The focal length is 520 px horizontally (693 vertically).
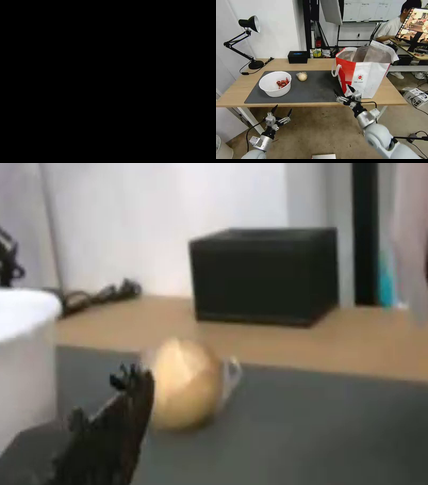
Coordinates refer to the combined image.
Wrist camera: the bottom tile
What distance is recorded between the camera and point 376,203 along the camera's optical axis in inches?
36.78

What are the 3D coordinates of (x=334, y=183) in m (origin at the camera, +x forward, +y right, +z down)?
(1.020, 0.239, -0.209)

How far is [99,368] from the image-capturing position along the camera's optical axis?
2.359 feet

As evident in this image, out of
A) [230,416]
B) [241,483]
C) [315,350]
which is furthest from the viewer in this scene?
[315,350]

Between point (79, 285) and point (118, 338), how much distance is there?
37.1 cm

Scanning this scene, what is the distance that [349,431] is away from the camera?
471 mm

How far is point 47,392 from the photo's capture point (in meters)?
0.517

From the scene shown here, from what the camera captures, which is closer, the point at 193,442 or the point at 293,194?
the point at 193,442

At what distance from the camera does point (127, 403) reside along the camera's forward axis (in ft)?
0.398

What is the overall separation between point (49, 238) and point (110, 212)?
144mm

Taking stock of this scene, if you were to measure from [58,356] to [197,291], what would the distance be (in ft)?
0.690

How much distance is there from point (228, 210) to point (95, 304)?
0.279 metres

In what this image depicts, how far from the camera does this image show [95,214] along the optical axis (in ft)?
3.635

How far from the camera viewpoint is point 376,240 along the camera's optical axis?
3.114 feet

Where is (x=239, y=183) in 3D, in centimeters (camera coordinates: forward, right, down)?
(91.6, 4.7, -17.8)

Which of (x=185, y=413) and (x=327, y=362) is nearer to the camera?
(x=185, y=413)

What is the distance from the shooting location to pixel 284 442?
47.3 cm
